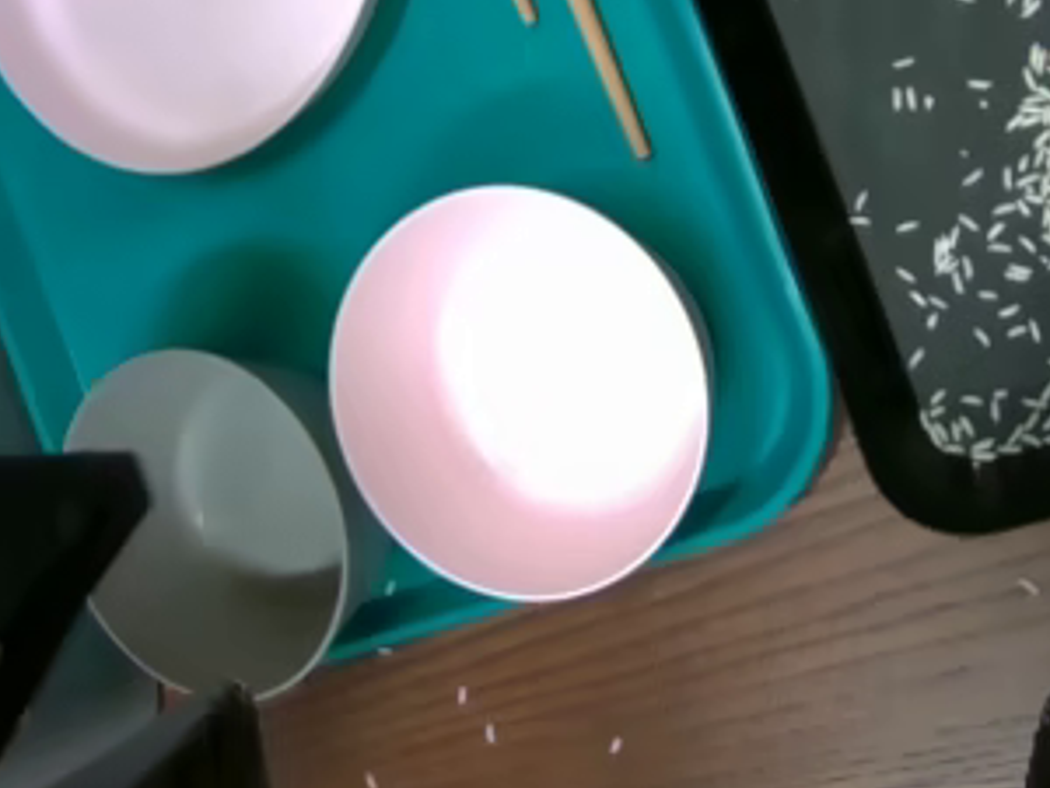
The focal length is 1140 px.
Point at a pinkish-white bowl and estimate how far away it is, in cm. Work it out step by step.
Location: (523, 394)
Edges: (521, 187), (521, 600)
Size in the image = 600 - 187 = 413 px
Real size ≈ 12.1 cm
Depth = focal length × real size / size in the image = 1140 × 12.1 / 413 = 33.4 cm
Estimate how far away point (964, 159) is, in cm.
31.4
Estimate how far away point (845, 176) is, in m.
0.326
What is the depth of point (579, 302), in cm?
35.6
